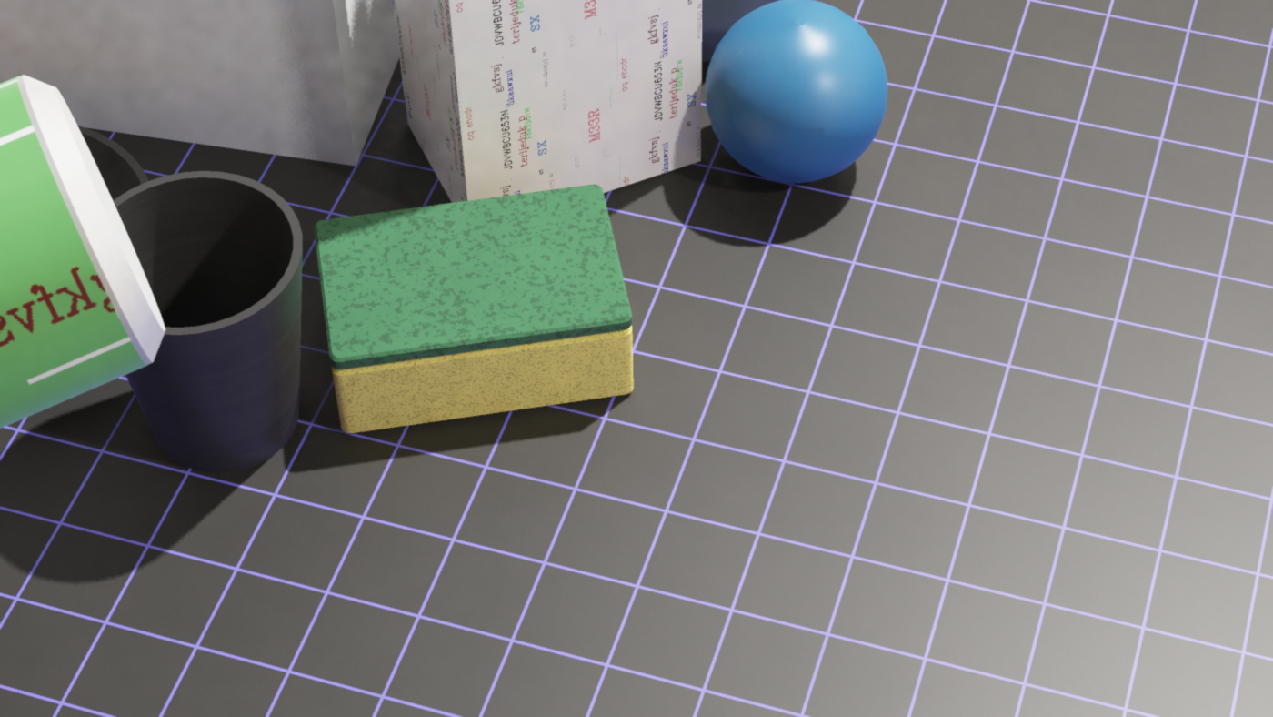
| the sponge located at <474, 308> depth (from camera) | 83 cm |
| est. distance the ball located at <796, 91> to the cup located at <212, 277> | 22 cm |
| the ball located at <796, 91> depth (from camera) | 87 cm |
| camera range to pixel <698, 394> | 85 cm |
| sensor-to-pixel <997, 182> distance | 92 cm |
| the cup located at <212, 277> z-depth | 83 cm |
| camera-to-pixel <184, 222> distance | 82 cm |
